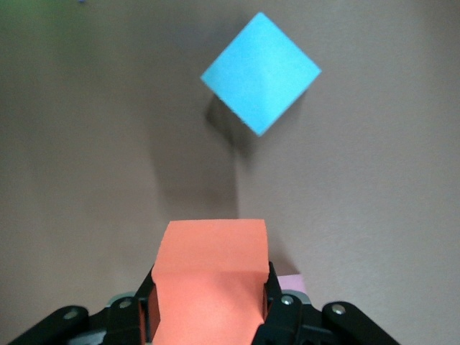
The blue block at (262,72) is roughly 6.0cm across.
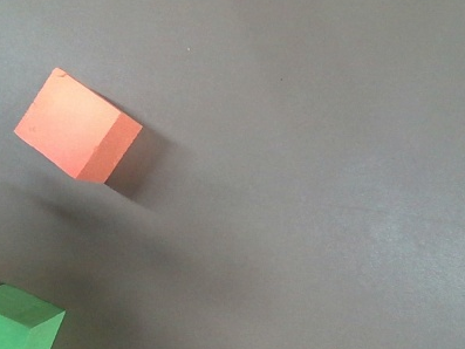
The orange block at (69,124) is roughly 7.8cm across.
